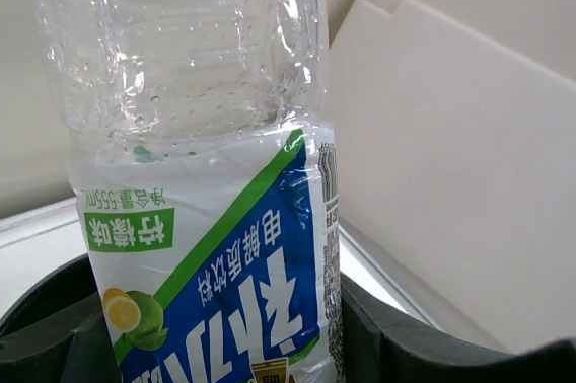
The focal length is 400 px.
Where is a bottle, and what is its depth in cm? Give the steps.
Location: (241, 224)
Opposite edges: (83, 228), (337, 213)
Apparent size = sqrt((337 - 83)**2 + (228 - 213)**2) = 254 px
Actual size ~ 5.3 cm
Depth = focal length * actual size / apparent size = 400 * 5.3 / 254 = 8.3 cm
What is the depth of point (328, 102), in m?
0.792
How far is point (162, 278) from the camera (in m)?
0.081
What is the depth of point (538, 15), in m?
0.562
